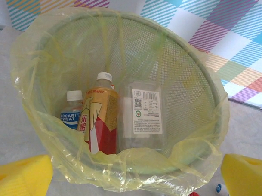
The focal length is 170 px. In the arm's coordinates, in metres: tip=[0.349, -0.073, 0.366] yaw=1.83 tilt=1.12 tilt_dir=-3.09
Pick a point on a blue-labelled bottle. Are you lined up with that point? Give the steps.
Blue-labelled bottle: at (71, 112)
Where the gripper would land if lowered straight down: (105, 184)
Offset right in the image ≈ -0.044 m
Offset up in the image ≈ 0.147 m
Image right, in the arm's axes = (cos(yaw), sin(yaw)) = (cos(1.83), sin(1.83)) = (-0.256, 0.967)
Image up, in the arm's axes = (-sin(yaw), cos(yaw)) = (-0.967, -0.256)
Move = offset right · image right + offset up · image up = -0.044 · (-0.256, 0.967) + 0.147 · (-0.967, -0.256) = (-0.131, -0.080) m
Target = tip + move = (0.349, -0.073) + (-0.131, -0.080) = (0.218, -0.153) m
Distance to move = √((-0.131)² + (-0.080)²) = 0.153 m
Lined up (within 0.02 m)? 0.153 ≥ 0.02, so no
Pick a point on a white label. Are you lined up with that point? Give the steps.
White label: at (144, 112)
Where the gripper would land if lowered straight down: (105, 184)
Offset right in the image ≈ 0.084 m
Offset up in the image ≈ 0.139 m
Image right, in the arm's axes = (cos(yaw), sin(yaw)) = (cos(1.83), sin(1.83)) = (-0.256, 0.967)
Image up, in the arm's axes = (-sin(yaw), cos(yaw)) = (-0.967, -0.256)
Move = offset right · image right + offset up · image up = 0.084 · (-0.256, 0.967) + 0.139 · (-0.967, -0.256) = (-0.156, 0.046) m
Target = tip + move = (0.349, -0.073) + (-0.156, 0.046) = (0.193, -0.027) m
Distance to move = √((-0.156)² + 0.046²) = 0.163 m
Lined up (within 0.02 m)? 0.163 ≥ 0.02, so no
